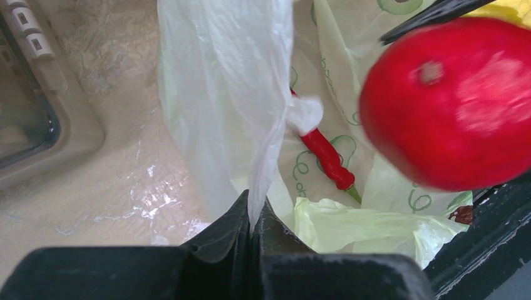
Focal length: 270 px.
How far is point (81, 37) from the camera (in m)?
0.296
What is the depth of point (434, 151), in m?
0.095
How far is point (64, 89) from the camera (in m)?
0.194
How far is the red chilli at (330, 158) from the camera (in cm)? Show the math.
Physical size: about 2.4 cm
Edges: (321, 165), (338, 153)
Size in pixels = sqrt((338 - 321)^2 + (165 - 153)^2) = 21 px
Distance = focal length * physical size / size in pixels = 270 * 2.4 / 21 = 30.9 cm
